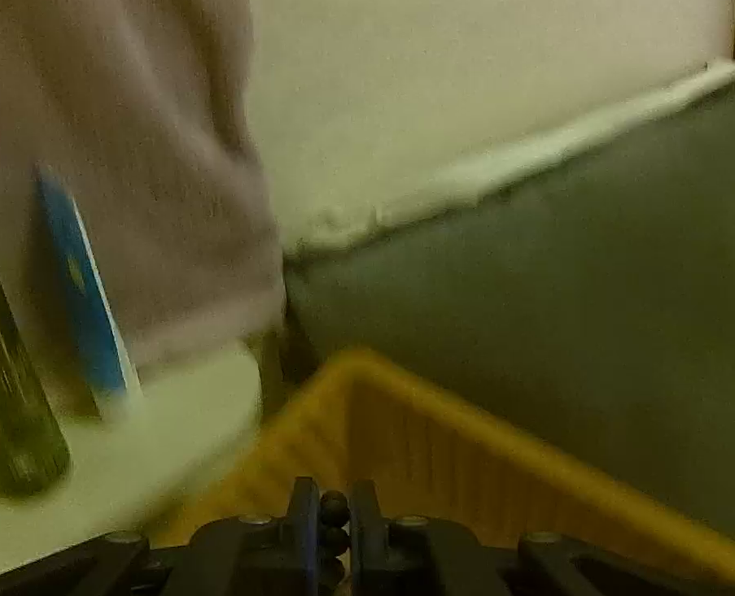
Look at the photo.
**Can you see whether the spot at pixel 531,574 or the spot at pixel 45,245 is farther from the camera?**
the spot at pixel 45,245

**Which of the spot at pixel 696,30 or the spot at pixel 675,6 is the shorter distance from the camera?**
the spot at pixel 675,6

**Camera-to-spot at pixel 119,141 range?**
roughly 27.9 centimeters

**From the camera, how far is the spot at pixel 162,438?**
roughly 29.4 centimeters

